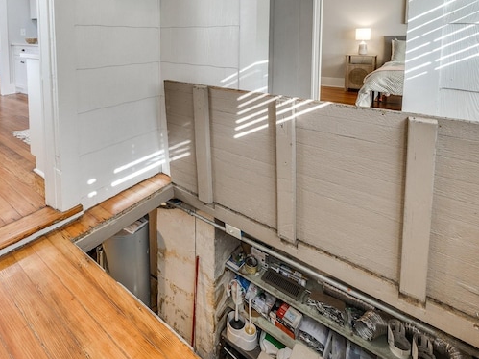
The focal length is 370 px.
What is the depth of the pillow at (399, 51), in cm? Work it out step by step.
Endpoints: (399, 39), (397, 61)
Physical size ≈ 38.4 cm
Size in pixels = sqrt((399 - 397)^2 + (61 - 39)^2) = 22 px
Distance = focal length * physical size / size in pixels = 370 * 38.4 / 22 = 645.8 cm
